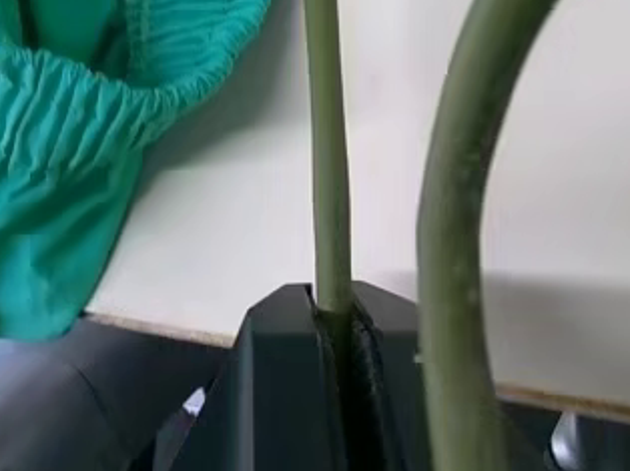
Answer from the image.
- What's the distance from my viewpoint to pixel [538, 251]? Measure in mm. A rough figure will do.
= 111
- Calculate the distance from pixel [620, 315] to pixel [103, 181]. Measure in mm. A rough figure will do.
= 94
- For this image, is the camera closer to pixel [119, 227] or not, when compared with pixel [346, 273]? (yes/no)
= no
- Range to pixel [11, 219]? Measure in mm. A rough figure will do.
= 150
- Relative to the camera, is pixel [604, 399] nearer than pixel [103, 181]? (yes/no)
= yes
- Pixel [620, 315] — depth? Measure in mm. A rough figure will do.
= 106
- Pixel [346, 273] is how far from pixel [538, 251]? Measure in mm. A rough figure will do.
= 33
